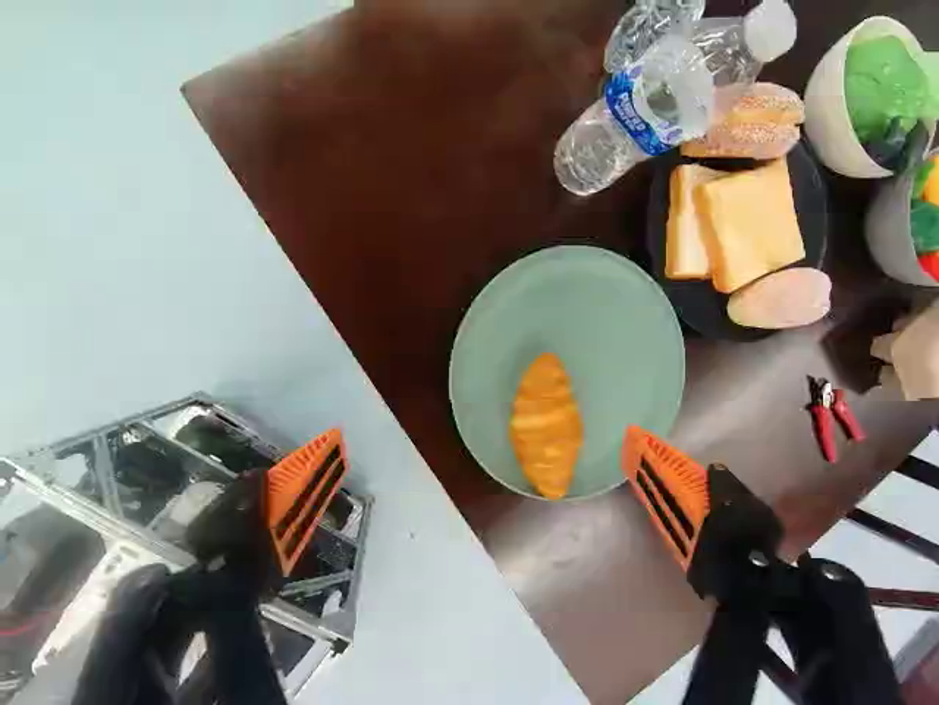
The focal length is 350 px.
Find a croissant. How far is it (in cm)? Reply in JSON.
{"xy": [547, 428], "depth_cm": 32.6}
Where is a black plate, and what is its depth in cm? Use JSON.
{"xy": [810, 207], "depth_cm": 41.2}
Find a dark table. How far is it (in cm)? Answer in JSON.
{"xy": [367, 162], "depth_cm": 31.2}
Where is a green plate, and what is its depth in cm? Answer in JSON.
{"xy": [616, 316], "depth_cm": 37.3}
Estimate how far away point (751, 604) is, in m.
0.09
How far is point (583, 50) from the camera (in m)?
0.35
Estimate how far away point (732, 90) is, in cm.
20.5
